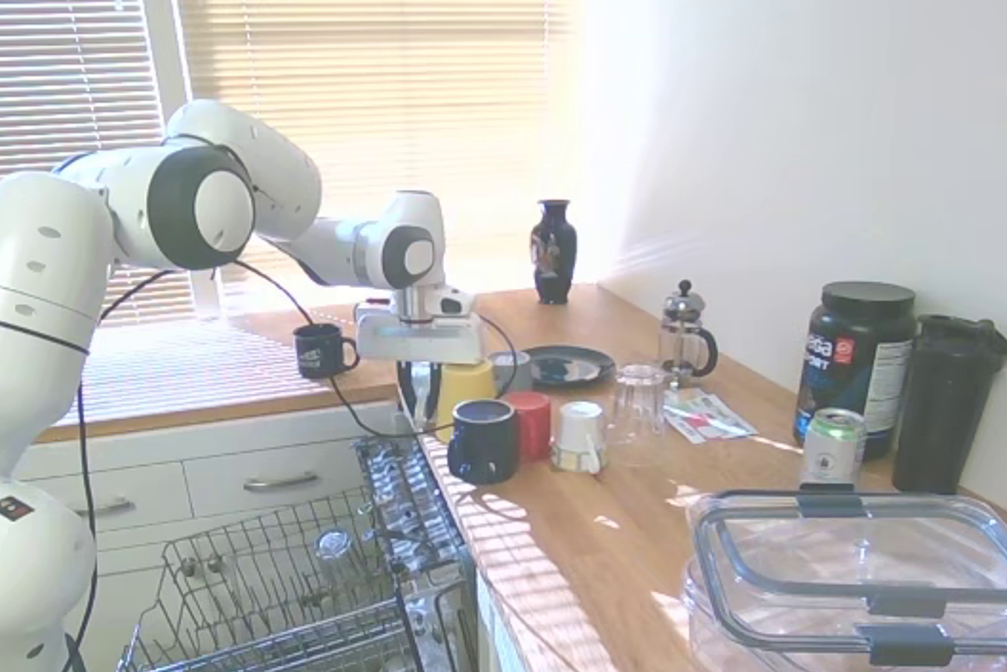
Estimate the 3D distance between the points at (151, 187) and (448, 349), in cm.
58.4
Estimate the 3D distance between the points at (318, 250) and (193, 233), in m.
0.416
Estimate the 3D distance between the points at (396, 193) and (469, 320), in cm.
20.9
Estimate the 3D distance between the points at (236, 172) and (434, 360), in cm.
55.1
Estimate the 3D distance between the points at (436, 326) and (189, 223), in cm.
55.2
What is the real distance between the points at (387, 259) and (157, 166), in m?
0.397
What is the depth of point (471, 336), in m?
1.105
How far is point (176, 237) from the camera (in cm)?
62.0
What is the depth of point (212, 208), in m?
0.621
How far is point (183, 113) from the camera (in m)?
0.710
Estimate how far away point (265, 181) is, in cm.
74.7
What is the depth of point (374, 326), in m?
1.153
